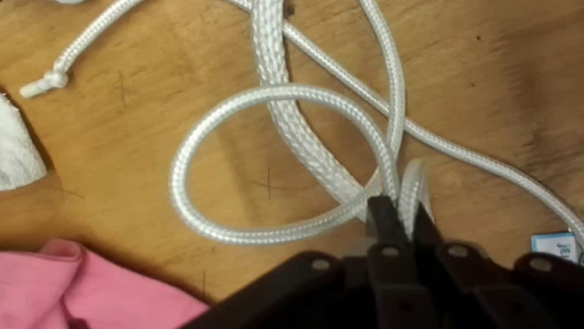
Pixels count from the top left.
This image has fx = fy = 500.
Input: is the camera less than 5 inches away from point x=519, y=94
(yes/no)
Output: no
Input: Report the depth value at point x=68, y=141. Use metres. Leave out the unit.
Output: 0.260
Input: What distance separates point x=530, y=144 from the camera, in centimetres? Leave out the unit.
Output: 22.2
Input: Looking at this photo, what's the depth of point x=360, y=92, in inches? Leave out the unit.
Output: 8.8
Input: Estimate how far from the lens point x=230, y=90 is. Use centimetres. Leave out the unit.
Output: 23.9
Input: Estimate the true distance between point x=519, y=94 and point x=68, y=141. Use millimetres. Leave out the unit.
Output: 220
